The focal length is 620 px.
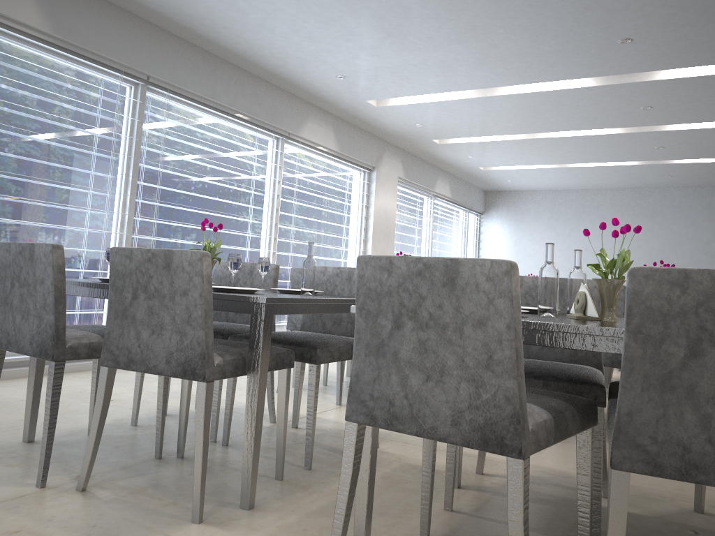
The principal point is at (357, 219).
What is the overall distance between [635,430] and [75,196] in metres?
3.95

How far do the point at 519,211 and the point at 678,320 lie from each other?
33.4ft

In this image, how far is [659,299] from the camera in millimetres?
1123

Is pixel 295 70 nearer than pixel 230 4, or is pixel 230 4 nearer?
pixel 230 4

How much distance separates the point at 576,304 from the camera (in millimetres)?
1696

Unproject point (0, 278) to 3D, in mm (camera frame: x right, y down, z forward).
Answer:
(-1273, 212, 2200)

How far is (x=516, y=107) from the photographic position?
6.09 meters

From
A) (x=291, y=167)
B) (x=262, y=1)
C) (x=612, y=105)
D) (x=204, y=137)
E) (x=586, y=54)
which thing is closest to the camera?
(x=262, y=1)

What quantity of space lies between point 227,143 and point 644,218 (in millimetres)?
7366

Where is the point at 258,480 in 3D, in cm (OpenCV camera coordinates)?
(-34, 89, 211)

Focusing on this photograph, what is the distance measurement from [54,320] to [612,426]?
1.67 metres

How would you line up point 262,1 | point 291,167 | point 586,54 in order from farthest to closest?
1. point 291,167
2. point 586,54
3. point 262,1

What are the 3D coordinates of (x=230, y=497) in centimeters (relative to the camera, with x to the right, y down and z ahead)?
(-40, 87, 193)

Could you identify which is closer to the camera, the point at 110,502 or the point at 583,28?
the point at 110,502

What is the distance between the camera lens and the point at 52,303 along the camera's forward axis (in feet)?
6.57

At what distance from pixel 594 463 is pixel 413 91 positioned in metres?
4.44

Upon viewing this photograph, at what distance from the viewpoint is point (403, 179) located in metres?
8.42

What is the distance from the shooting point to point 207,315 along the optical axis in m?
1.80

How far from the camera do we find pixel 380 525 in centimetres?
179

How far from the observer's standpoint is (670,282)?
3.66ft

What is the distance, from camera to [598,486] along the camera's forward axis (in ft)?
5.81

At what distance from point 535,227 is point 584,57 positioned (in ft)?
21.2

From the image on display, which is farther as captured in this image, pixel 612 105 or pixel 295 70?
pixel 612 105
